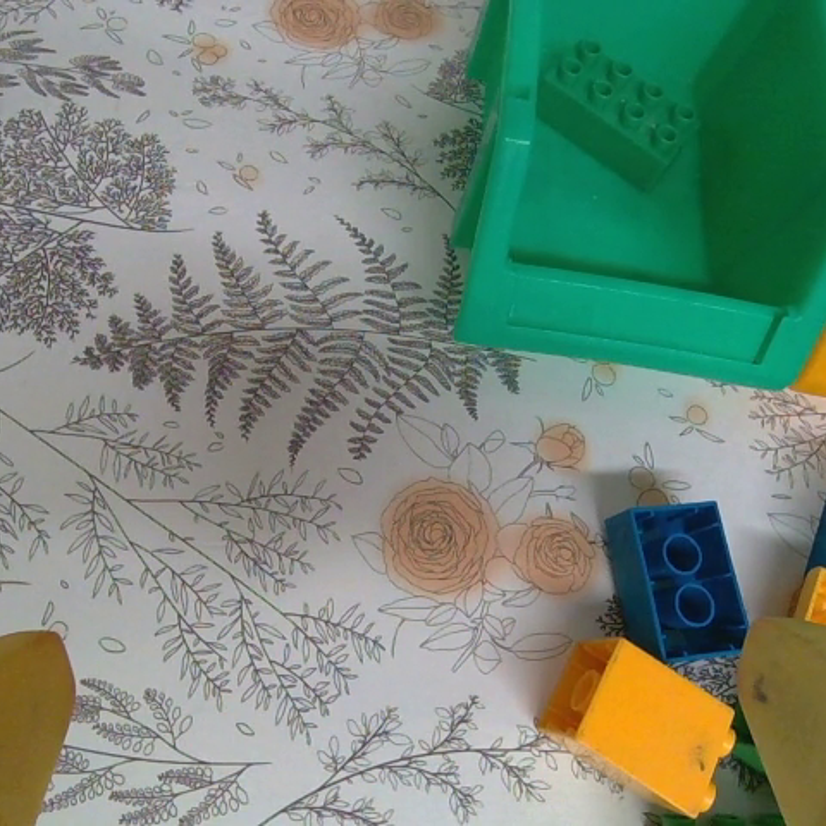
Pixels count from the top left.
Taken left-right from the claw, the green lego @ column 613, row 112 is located 0.09 m to the right.
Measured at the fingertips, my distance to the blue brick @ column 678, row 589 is 0.15 m.
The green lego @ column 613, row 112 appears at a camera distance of 0.28 m.
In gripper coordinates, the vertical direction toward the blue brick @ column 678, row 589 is down.
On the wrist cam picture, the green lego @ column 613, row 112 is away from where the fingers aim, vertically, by 0.06 m up.
